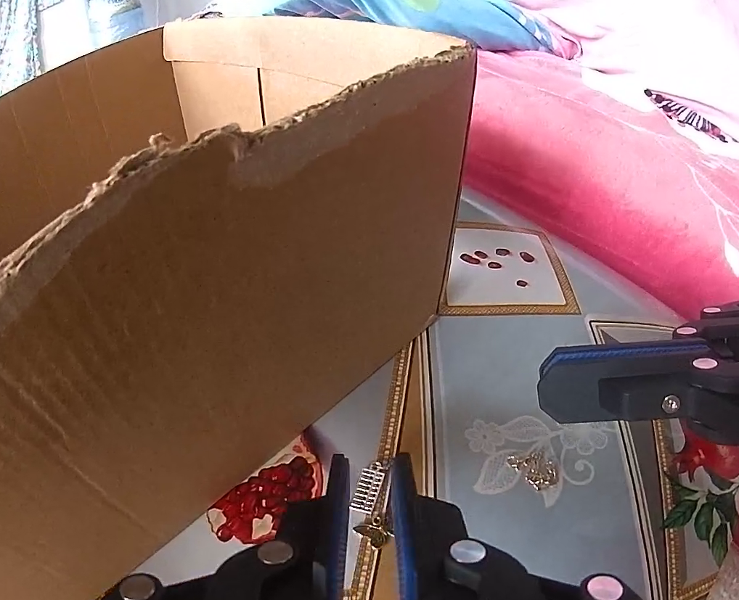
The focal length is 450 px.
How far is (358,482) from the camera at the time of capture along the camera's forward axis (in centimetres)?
13.6

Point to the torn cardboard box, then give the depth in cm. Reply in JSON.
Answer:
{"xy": [136, 347], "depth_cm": 7.8}

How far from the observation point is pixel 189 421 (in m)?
0.100

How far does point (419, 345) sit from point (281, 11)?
0.395m

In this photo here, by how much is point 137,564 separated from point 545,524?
0.437ft

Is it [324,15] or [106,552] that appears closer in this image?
[106,552]

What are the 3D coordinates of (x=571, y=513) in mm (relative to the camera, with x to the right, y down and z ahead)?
(68, 69, 124)

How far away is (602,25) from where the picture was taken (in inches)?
15.82

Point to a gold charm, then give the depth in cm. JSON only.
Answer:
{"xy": [373, 532], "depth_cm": 12.3}

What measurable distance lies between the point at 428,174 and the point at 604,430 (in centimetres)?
11.2

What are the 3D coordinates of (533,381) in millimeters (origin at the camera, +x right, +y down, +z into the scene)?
(64, 31, 163)

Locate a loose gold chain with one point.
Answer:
(534, 472)

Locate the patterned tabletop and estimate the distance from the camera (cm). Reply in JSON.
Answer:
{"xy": [512, 362], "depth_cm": 17.1}

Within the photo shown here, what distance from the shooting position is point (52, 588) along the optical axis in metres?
0.081

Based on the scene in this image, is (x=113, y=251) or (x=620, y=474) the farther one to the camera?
(x=620, y=474)

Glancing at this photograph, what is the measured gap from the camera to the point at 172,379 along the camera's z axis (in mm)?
89

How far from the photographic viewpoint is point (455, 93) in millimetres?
114

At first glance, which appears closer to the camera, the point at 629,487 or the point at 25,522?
the point at 25,522

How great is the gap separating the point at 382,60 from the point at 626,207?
188mm

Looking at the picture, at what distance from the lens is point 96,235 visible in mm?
60

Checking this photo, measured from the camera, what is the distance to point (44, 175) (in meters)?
0.207
